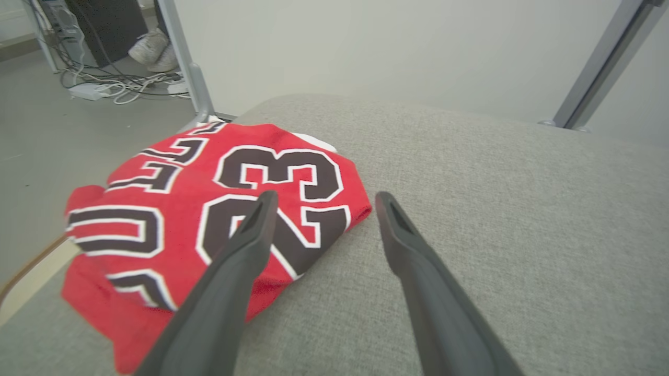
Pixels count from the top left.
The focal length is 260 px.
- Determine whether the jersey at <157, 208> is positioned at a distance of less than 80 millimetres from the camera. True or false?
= false
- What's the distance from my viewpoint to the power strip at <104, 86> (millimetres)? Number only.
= 1151
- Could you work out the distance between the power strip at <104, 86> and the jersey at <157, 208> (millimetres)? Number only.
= 1495
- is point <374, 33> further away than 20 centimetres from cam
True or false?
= true
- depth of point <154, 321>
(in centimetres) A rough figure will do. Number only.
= 11
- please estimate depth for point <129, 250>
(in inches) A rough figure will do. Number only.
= 4
